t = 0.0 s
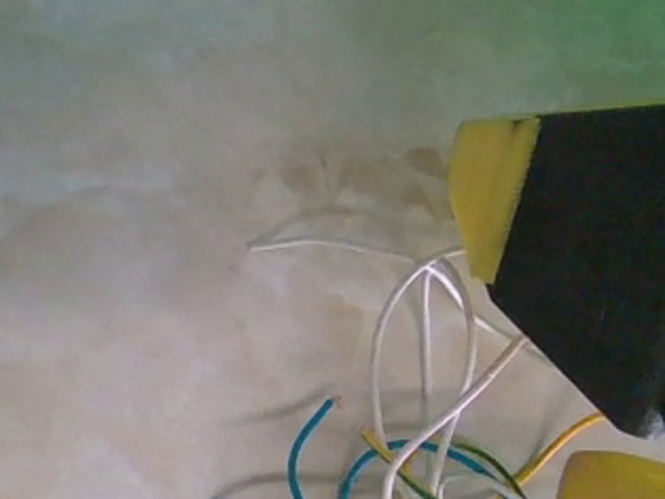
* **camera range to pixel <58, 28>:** 19.5 cm.
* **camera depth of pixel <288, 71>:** 21.7 cm.
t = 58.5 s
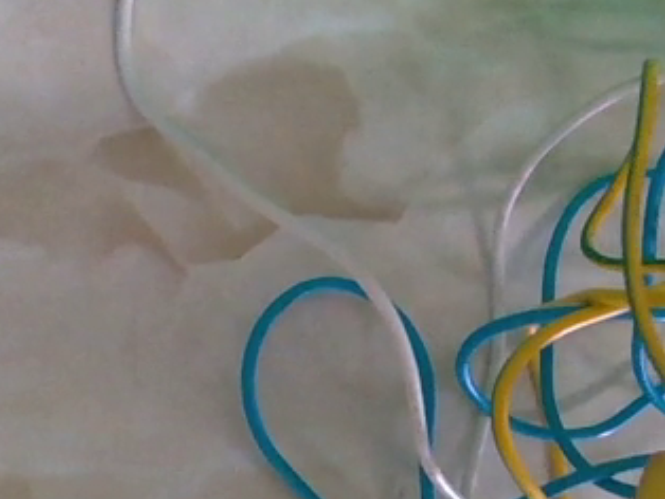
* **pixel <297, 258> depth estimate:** 12.0 cm.
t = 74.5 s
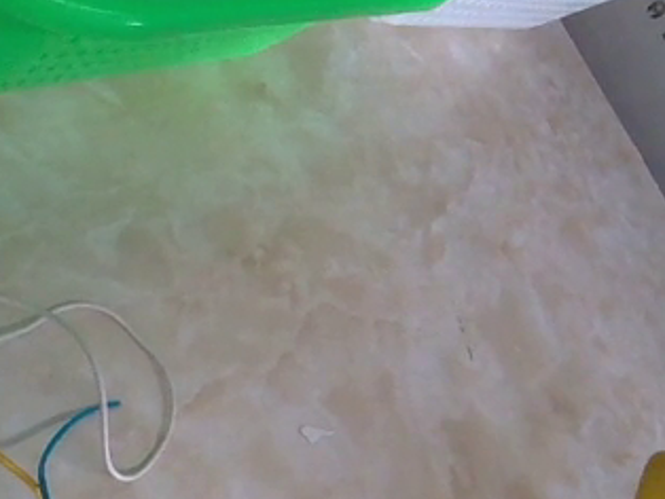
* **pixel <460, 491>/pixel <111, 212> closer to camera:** Pixel <111, 212>.
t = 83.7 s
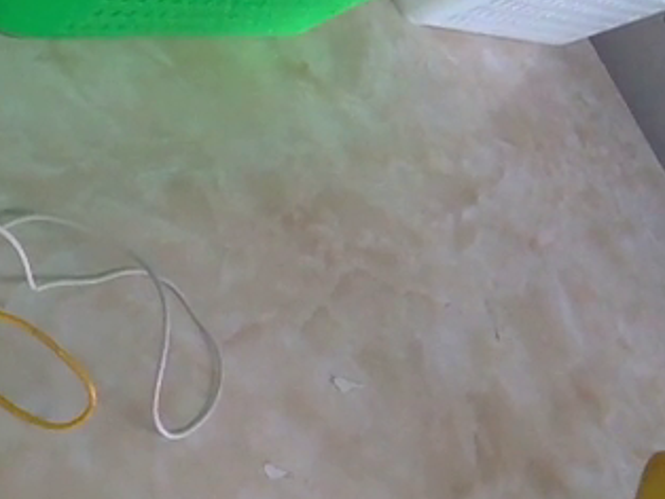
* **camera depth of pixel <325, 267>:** 34.0 cm.
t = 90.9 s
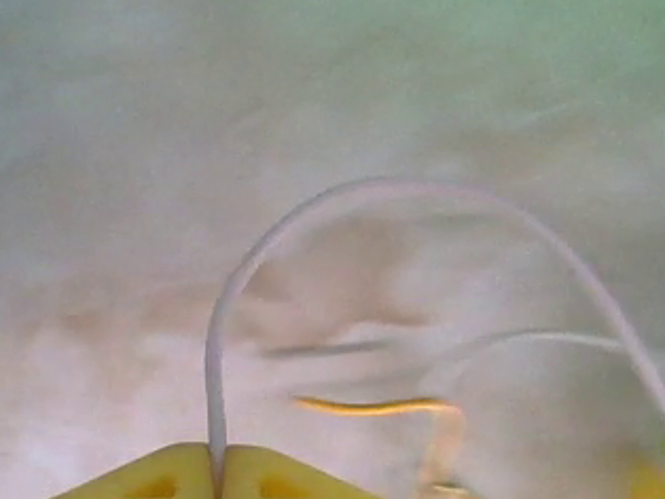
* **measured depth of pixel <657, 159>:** 21.1 cm.
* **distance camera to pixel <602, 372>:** 20.5 cm.
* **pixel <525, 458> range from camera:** 19.8 cm.
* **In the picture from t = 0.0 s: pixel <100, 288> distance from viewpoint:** 19.5 cm.
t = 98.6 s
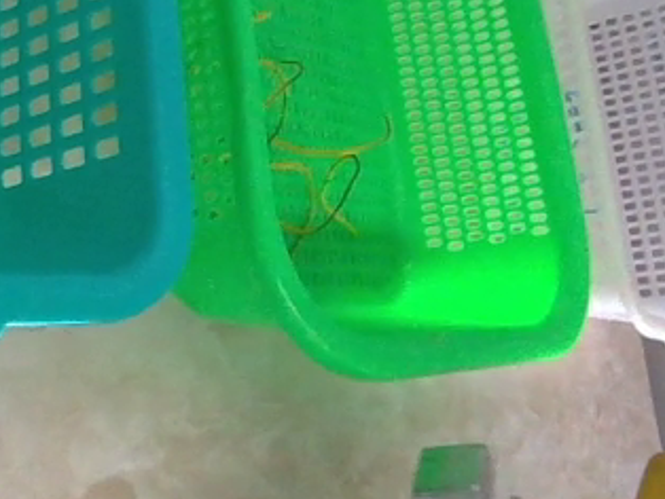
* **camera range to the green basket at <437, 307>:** 49.4 cm.
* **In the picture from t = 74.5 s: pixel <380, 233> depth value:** 38.7 cm.
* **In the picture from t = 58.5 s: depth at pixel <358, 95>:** 12.6 cm.
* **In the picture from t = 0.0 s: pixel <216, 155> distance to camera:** 20.8 cm.
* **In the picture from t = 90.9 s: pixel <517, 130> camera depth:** 19.8 cm.
